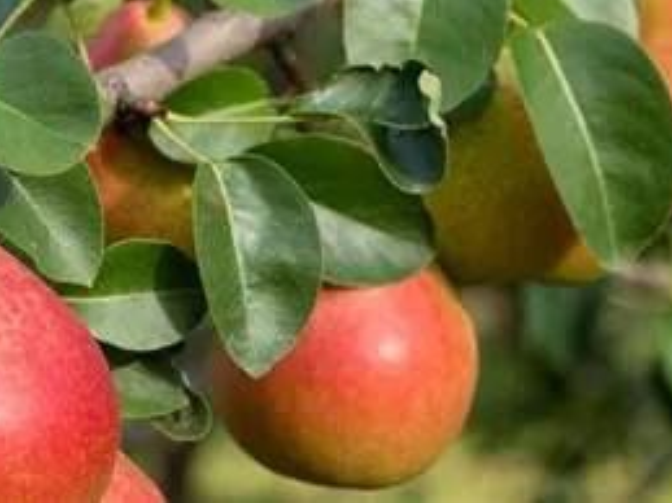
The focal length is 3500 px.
Operator: For a 1 inch opening, is the ripe pear @ [359, 387] narrow enough? Reply YES or NO.
Robot: NO
Operator: Find the distance between the ripe pear @ [359, 387] and the green leaf @ [603, 133]. Reply in plain English.
Robot: About 3.9 inches apart.
Operator: How far does the ripe pear @ [359, 387] lie from the point of view of this shot? Reply in plain English.
Robot: It's about 38.8 inches away.
